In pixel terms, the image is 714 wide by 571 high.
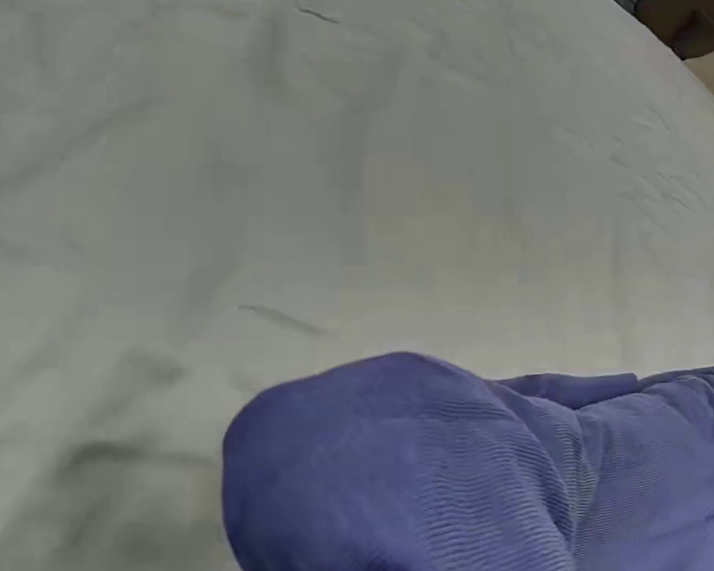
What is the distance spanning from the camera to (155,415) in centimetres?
12.2

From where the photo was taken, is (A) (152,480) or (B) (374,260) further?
(B) (374,260)

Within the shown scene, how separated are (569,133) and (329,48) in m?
0.18

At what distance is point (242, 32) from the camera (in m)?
0.21

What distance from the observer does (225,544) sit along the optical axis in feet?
0.36

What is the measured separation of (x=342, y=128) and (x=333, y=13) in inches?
4.06

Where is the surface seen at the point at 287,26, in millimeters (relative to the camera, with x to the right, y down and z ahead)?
(-48, -140, 228)

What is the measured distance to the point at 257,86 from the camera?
19.8 centimetres

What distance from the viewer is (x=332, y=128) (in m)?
0.20

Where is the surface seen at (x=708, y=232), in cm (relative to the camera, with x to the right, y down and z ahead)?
(34.2, -7.0, 35.7)

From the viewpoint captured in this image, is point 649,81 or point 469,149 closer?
point 469,149

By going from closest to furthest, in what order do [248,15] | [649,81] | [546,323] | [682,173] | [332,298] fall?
[332,298] → [546,323] → [248,15] → [682,173] → [649,81]

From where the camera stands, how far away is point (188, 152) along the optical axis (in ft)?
0.56

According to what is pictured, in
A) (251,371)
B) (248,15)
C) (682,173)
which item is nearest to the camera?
(251,371)

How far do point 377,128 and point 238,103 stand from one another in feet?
0.22

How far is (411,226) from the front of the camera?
192mm

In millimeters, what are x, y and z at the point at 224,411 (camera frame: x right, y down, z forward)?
(-40, 35, 129)

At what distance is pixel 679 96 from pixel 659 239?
523mm

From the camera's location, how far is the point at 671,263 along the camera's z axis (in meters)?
0.28

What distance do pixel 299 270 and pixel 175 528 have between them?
0.303 feet

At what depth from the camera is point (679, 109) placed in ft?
1.78

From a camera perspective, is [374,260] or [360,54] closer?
[374,260]

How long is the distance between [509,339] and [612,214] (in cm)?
15.8
